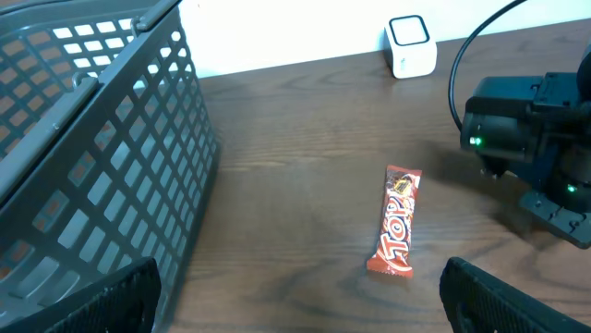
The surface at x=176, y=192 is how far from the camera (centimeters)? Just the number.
35.7

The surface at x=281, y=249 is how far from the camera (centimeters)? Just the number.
41.0

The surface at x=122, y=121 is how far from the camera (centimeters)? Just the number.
25.9

